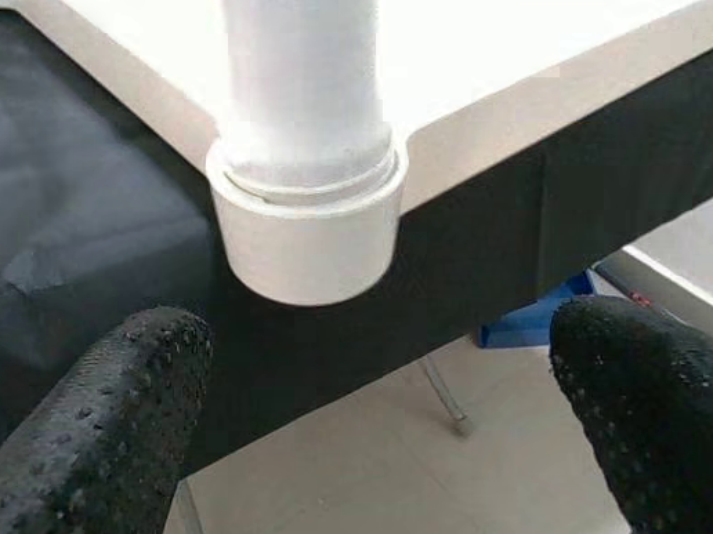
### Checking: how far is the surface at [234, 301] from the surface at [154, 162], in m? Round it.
0.07m

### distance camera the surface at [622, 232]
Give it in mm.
344mm

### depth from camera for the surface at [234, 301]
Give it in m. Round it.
0.21m

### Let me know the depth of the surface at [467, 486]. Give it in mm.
864mm

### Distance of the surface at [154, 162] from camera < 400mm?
Yes

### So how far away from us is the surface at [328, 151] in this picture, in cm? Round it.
16cm

